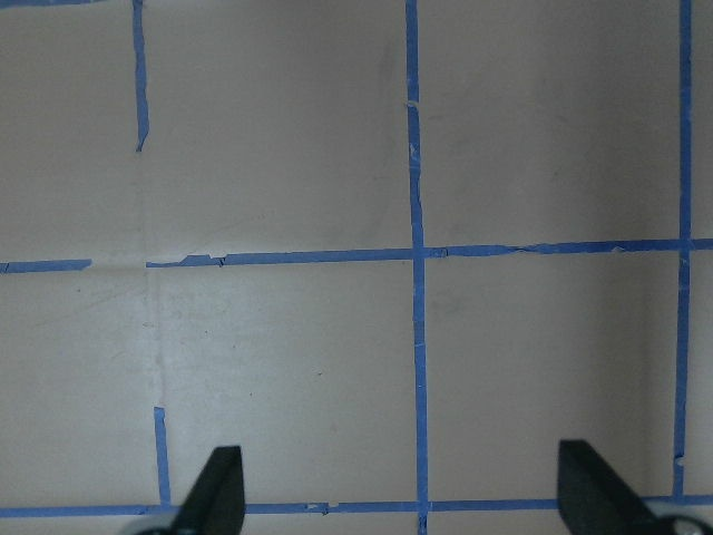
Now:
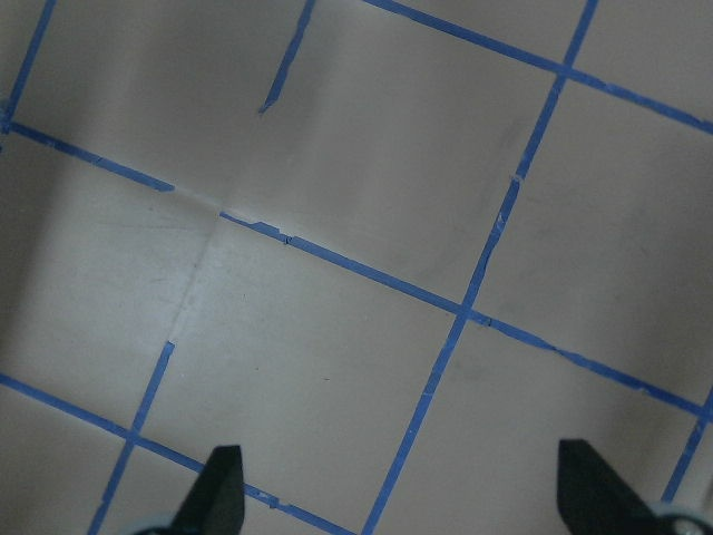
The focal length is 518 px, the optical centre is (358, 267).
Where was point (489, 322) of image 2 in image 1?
[446, 252]
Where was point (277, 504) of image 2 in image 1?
[329, 508]
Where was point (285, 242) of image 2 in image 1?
[221, 264]
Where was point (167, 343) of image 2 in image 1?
[155, 409]
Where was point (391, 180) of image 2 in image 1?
[293, 158]
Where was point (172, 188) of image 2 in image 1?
[89, 262]
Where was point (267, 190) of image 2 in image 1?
[180, 222]
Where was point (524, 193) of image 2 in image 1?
[424, 115]
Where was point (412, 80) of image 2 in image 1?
[269, 53]
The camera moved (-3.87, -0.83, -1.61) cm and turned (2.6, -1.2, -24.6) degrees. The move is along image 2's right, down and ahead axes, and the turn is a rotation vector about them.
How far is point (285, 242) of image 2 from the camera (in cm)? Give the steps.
Match in image 1: (221, 264)
Lens distortion: small
Without the rotation = (221, 264) rotated by (-2.6, 1.2, 24.6) degrees = (241, 233)
Disparity in x = 241 − 285 = -44 px
Pixels from centre = 241 − 358 = -117 px
Depth = (focal length × move right − pixels from centre × move ahead) ÷ disparity = (518 × (-3.87) − (-117) × (-1.61)) ÷ (-44) = (-2004.66 − 188.37) ÷ (-44) = -2193.03 ÷ (-44) = 49.8 cm
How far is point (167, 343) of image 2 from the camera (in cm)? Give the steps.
Match in image 1: (155, 409)
Lens distortion: small
Without the rotation = (155, 409) rotated by (-2.6, 1.2, 24.6) degrees = (120, 337)
Disparity in x = 120 − 167 = -47 px
Pixels from centre = 120 − 358 = -238 px
Depth = (focal length × move right − pixels from centre × move ahead) ÷ disparity = (518 × (-3.87) − (-238) × (-1.61)) ÷ (-47) = (-2004.66 − 383.18) ÷ (-47) = -2387.84 ÷ (-47) = 50.8 cm
